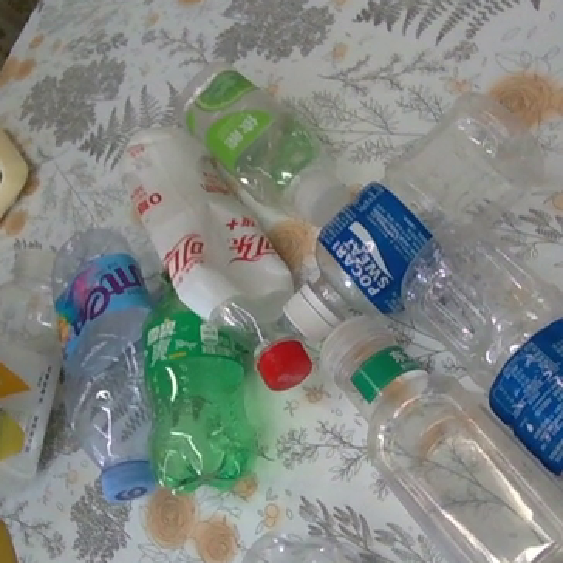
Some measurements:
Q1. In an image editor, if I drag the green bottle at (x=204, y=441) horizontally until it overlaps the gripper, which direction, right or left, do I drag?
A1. right

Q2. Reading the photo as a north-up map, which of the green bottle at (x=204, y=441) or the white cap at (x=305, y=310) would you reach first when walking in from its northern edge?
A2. the white cap

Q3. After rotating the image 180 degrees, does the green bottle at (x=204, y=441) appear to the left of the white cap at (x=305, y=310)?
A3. no

